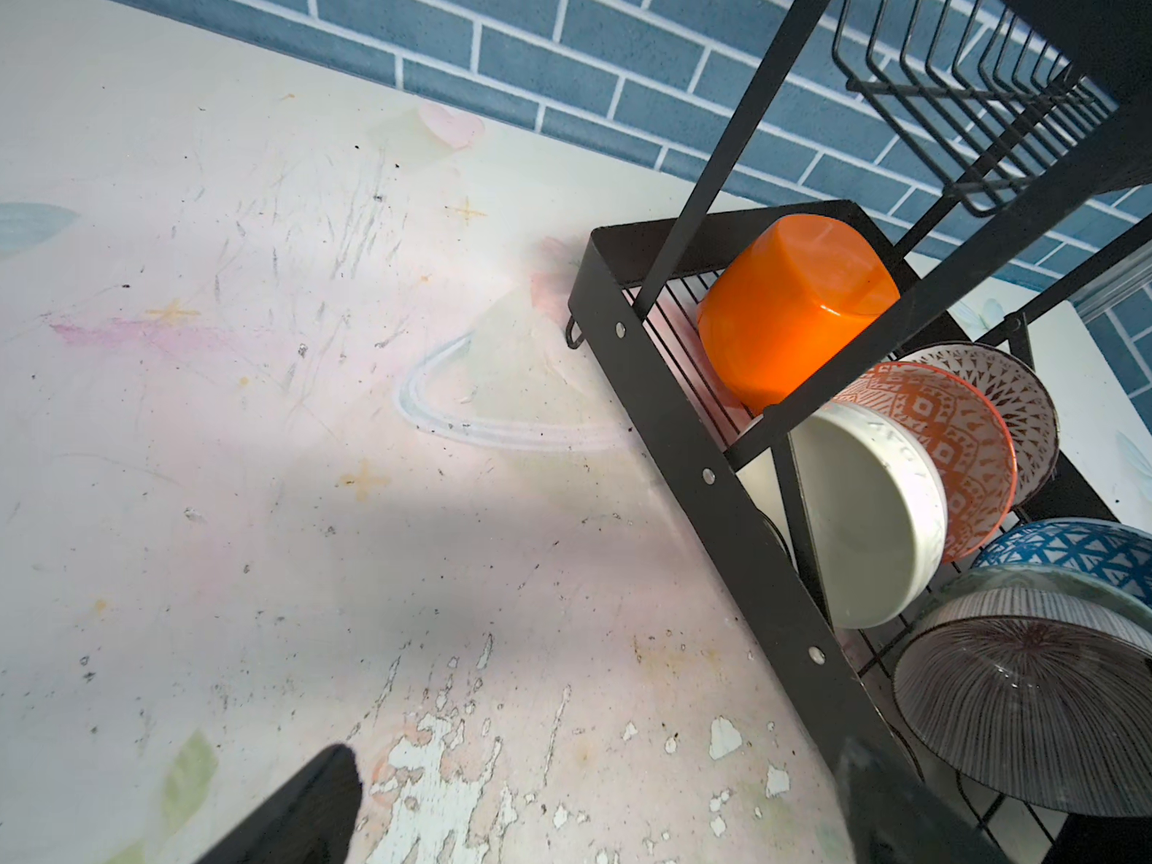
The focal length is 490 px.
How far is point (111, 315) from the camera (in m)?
0.259
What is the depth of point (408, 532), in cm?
25.8
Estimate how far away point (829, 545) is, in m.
0.244
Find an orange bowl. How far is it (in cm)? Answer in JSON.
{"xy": [804, 287], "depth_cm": 26.5}
